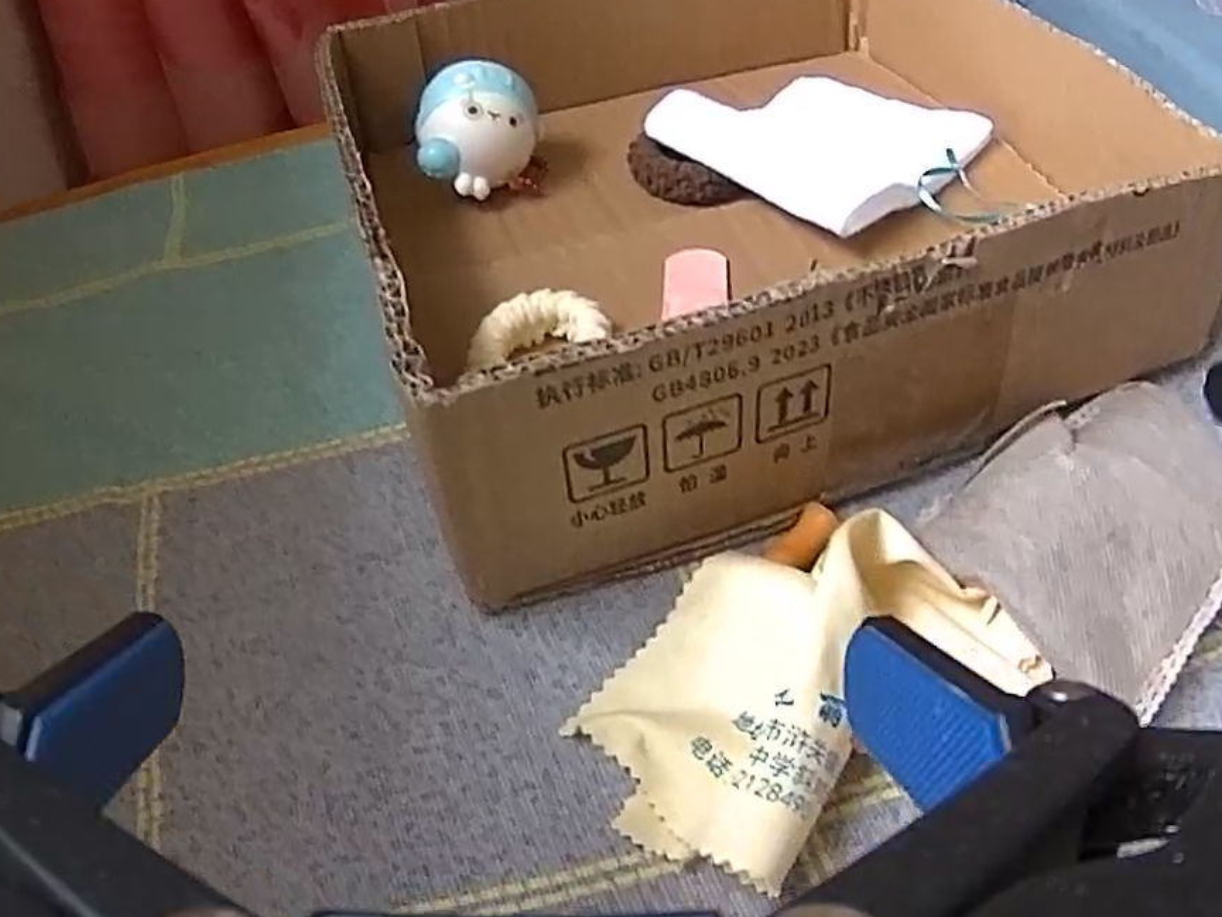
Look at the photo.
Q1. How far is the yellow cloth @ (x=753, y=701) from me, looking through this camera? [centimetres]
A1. 21.4 cm

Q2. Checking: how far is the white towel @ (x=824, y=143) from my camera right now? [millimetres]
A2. 364 mm

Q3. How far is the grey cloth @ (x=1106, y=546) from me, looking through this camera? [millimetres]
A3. 226 mm

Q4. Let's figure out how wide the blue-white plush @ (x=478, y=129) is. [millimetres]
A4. 47 mm

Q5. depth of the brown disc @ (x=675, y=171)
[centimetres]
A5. 37.1 cm

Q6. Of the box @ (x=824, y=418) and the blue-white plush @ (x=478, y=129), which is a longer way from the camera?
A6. the blue-white plush

